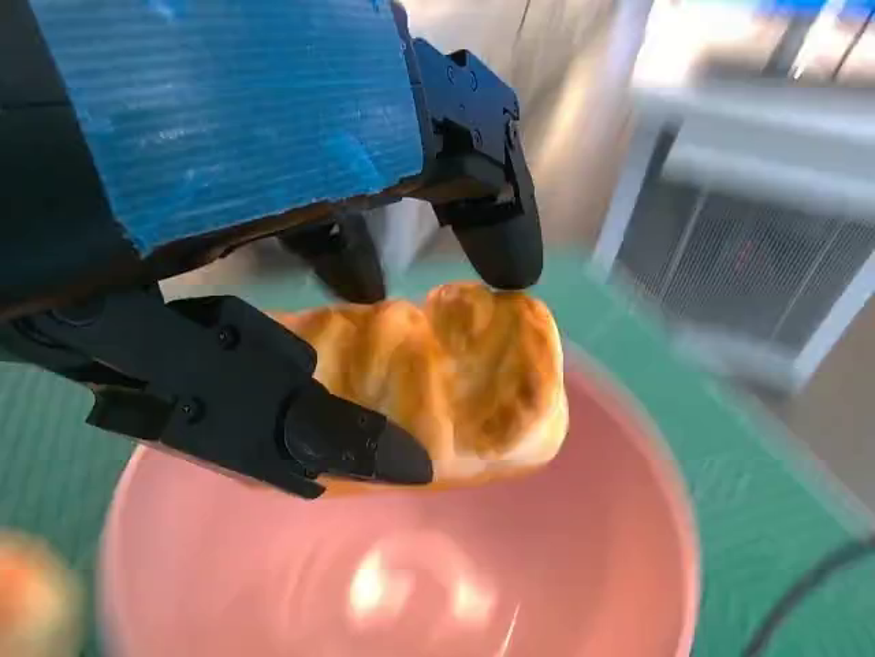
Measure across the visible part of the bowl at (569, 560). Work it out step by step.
Actual size ≈ 20.1 cm
Opposite edges: (111, 508), (689, 508)
Size in the image = 689 − 111 = 578 px
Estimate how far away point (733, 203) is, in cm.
102.2
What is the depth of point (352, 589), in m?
0.24
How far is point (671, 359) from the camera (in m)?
0.41
